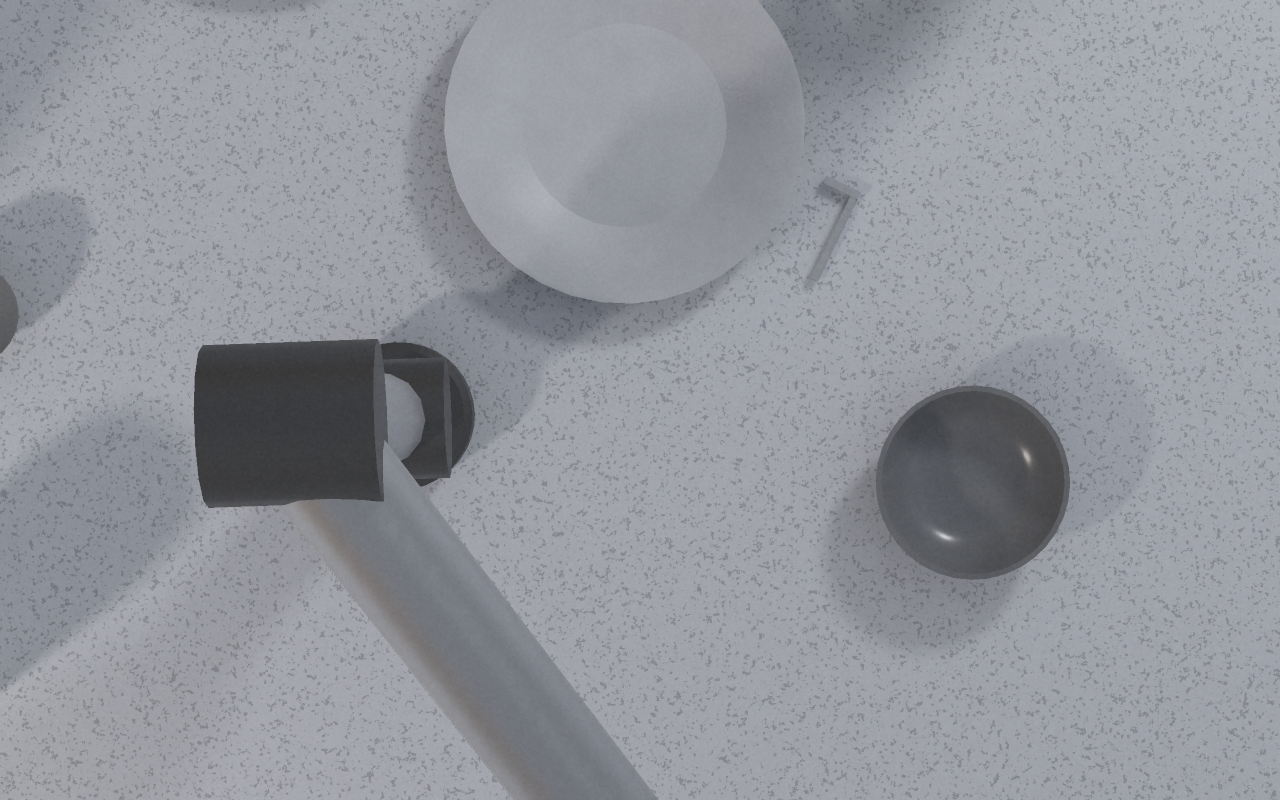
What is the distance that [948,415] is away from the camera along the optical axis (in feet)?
5.664

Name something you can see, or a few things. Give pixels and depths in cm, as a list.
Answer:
- plate (624, 139): 173.1 cm
- hex key (837, 225): 173.0 cm

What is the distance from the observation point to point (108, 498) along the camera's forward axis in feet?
5.699

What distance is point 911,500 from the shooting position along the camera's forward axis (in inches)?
68.13

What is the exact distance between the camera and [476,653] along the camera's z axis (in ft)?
4.026

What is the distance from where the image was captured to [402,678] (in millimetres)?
1738

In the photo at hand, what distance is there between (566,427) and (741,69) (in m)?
0.219

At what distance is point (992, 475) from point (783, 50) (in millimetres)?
260

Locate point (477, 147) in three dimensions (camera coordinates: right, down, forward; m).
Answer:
(-0.089, -0.138, 1.720)

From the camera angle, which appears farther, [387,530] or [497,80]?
[497,80]

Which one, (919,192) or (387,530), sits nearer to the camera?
(387,530)

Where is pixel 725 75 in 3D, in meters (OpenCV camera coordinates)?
(0.047, -0.178, 1.728)

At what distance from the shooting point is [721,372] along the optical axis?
1.736 m

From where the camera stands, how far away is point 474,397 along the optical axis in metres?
1.736

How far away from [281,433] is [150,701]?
614 millimetres

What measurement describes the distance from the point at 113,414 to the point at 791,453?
37.4 cm

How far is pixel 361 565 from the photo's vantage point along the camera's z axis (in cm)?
120.0
